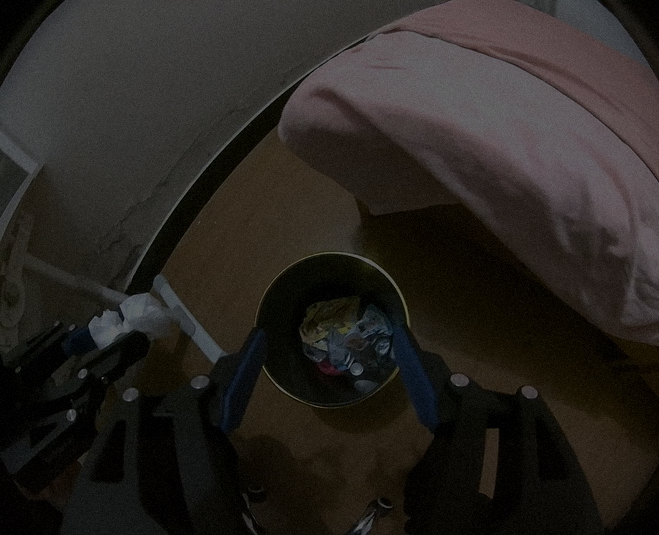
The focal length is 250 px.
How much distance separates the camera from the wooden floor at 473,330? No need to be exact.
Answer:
Around 53 cm
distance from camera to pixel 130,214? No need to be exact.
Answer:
Around 64 cm
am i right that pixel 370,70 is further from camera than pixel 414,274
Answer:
No
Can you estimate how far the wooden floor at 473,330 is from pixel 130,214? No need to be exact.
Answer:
Around 107 cm
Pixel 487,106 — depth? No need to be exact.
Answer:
Around 20 cm
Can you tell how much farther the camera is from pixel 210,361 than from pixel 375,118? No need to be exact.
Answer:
Around 40 cm
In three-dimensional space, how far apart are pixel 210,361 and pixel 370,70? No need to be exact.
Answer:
Around 76 cm
